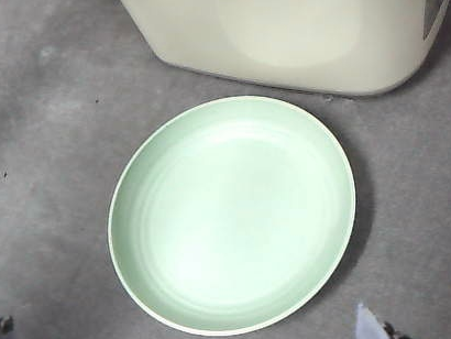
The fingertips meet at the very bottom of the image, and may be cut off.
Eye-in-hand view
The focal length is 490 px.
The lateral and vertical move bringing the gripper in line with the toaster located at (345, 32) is 0.099 meters right and 0.077 meters up.
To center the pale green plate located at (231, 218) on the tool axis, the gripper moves 0.032 meters right and 0.061 meters down.
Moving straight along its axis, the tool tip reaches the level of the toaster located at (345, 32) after 0.229 meters.
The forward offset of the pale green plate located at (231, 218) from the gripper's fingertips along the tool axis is 0.264 meters.
